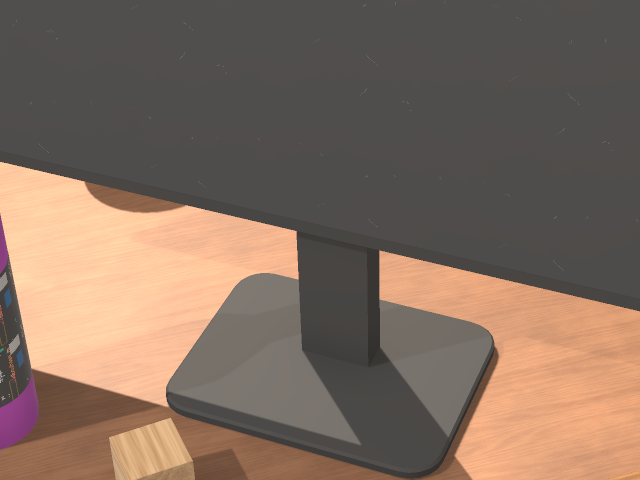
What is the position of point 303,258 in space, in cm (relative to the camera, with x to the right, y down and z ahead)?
(-1.2, 1.4, 111.2)

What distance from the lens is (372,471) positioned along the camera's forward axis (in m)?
1.083

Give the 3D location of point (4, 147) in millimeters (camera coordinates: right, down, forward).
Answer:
(-240, -70, 1151)

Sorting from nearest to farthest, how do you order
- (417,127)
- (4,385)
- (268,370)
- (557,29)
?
(557,29), (417,127), (4,385), (268,370)

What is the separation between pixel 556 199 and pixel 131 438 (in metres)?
0.337

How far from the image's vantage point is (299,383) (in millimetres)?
1142

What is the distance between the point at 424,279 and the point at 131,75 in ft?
1.069

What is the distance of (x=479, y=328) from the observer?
46.64 inches

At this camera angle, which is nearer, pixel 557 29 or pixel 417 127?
pixel 557 29

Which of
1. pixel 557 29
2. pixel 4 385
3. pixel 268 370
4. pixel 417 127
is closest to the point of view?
pixel 557 29

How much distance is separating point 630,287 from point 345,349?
0.247 metres

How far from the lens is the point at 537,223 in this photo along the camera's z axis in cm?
99.5

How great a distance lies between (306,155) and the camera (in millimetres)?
1038

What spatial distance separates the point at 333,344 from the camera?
1.153 m

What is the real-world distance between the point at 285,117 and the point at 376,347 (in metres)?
0.225

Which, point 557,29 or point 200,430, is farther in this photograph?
point 200,430

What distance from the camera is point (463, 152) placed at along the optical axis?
984 millimetres

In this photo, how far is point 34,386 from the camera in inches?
44.37

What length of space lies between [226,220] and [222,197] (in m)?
0.227

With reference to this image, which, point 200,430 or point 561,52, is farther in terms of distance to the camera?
point 200,430

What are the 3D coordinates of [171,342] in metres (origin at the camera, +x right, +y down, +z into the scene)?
(-0.118, 0.081, 1.197)

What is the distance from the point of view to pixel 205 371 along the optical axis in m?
1.155

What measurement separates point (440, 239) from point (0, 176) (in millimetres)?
512
